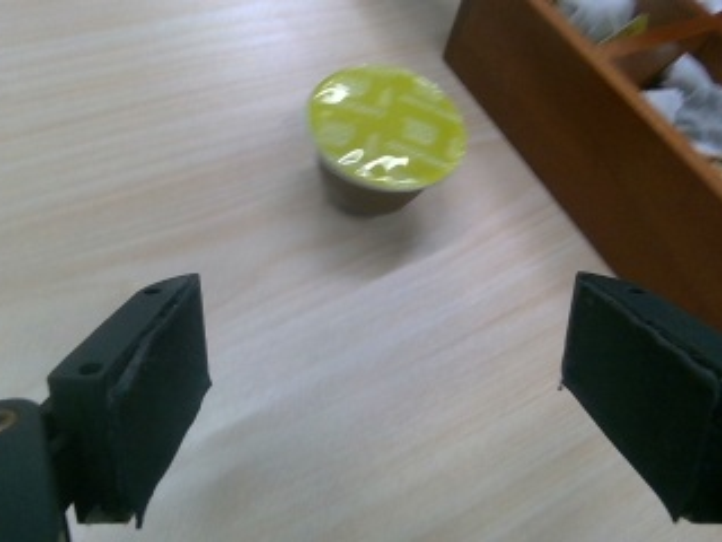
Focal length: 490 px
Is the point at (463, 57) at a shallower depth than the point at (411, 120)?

no

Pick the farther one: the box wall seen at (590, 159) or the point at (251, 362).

The box wall seen at (590, 159) is the farther one.

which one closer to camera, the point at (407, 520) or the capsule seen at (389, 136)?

That's the point at (407, 520).

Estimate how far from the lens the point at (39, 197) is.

16.6 cm.

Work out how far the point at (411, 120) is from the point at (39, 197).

About 13.2 cm, straight-line.

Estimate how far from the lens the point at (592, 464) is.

It's about 15.4 cm away.

